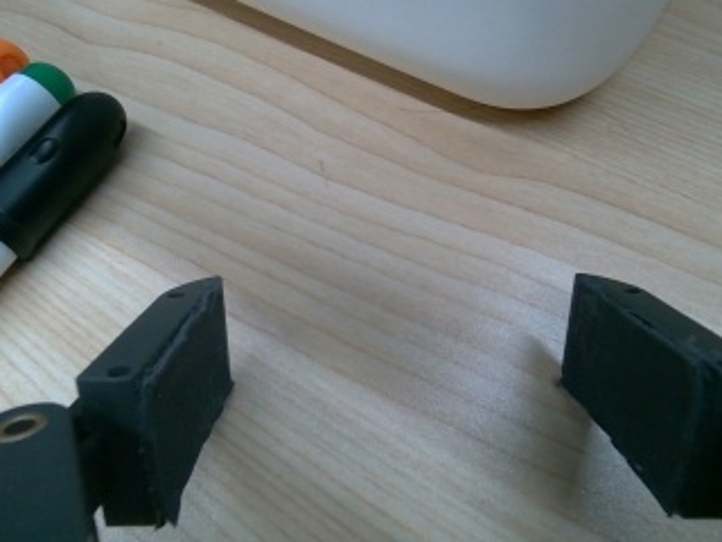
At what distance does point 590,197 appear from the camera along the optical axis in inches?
5.04

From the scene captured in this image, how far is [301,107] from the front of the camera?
0.14 meters

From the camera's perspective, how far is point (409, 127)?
14.0 centimetres

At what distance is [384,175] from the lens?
131mm

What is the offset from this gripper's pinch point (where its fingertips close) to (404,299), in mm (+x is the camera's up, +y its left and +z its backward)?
(0, -2, 0)

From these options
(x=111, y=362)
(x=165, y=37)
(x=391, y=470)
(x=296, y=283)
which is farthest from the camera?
(x=165, y=37)

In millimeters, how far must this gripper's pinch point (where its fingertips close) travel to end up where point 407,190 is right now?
32

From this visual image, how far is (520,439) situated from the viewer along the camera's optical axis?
0.10 metres

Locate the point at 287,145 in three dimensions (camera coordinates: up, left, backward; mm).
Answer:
(35, 20, -136)

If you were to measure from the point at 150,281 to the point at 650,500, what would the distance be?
11.4cm

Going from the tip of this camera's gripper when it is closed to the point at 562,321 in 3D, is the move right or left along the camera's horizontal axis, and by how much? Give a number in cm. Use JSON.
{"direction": "right", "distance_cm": 3.8}

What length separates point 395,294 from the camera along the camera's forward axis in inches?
4.47

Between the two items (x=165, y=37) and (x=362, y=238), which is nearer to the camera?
(x=362, y=238)

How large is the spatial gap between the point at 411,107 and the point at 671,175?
7.3 cm

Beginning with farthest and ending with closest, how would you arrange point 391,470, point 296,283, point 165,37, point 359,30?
point 165,37 > point 359,30 > point 296,283 > point 391,470

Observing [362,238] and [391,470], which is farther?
[362,238]

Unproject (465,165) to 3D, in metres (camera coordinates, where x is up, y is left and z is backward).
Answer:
(0.028, -0.028, -0.133)

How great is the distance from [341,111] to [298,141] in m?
0.02

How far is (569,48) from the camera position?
124mm

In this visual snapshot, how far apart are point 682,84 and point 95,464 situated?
0.18 meters

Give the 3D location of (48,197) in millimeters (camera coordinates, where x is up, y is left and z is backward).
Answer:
(17, 74, -114)

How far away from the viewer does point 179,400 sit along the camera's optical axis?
6.9 cm

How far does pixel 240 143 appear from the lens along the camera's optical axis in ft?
0.45

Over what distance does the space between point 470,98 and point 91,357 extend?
0.400 ft

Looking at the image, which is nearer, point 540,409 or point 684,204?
point 540,409

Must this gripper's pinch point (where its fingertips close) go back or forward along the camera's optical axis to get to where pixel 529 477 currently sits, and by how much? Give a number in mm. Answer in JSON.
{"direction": "back", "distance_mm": 18}

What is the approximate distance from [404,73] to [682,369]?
0.12 metres
